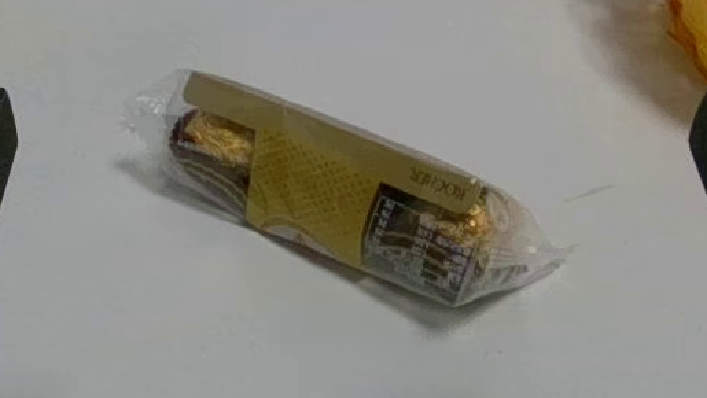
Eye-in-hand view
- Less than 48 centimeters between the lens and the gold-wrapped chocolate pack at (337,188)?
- yes
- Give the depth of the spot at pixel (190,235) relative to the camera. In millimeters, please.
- 275 millimeters, roughly.
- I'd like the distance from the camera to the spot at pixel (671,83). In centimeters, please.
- Depth: 35.2 centimeters.
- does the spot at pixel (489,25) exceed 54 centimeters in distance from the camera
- no
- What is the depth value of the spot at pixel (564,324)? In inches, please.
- Looks like 10.1 inches.
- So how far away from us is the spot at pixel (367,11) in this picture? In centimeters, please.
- Approximately 38.8 centimeters.
